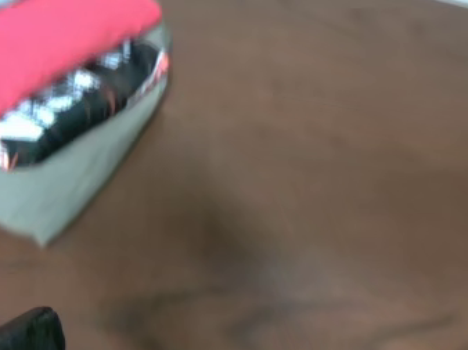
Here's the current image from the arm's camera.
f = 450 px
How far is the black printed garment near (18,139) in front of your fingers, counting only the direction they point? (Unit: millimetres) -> 249 mm
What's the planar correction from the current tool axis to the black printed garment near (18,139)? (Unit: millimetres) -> left: 199 mm, then down: 59 mm
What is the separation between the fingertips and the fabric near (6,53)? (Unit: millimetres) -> 350 mm
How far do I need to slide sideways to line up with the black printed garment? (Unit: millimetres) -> left: 199 mm
